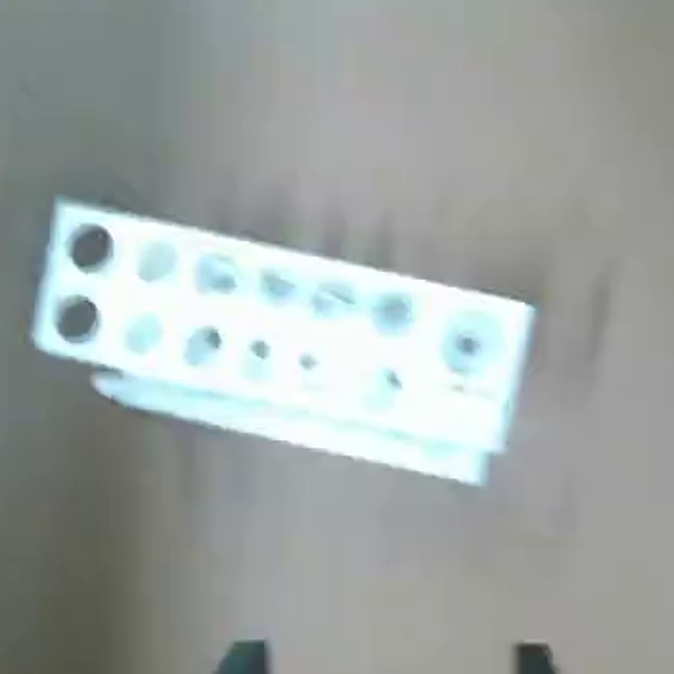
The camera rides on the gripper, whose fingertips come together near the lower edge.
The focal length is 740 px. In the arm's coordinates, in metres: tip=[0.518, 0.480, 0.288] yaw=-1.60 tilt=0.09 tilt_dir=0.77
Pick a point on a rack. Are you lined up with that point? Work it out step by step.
Rack: at (282, 341)
Going straight down, the gripper lands at: (453, 482)
Gap right in the image: about -0.077 m
Gap up in the image: about 0.079 m
Image right, in the arm's axes = (cos(yaw), sin(yaw)) = (cos(-1.60), sin(-1.60)) = (-0.029, -1.000)
Image up, in the arm's axes = (-sin(yaw), cos(yaw)) = (1.000, -0.029)
Move = gap right * image right + gap up * image up = -0.077 * (-0.029, -1.000) + 0.079 * (1.000, -0.029) = (0.081, 0.075) m
Target = tip + move = (0.518, 0.480) + (0.081, 0.075) = (0.599, 0.555) m
Distance to move = sqrt(0.081^2 + 0.075^2) = 0.110 m
Lined up (within 0.02 m)? 0.110 >= 0.02, so no
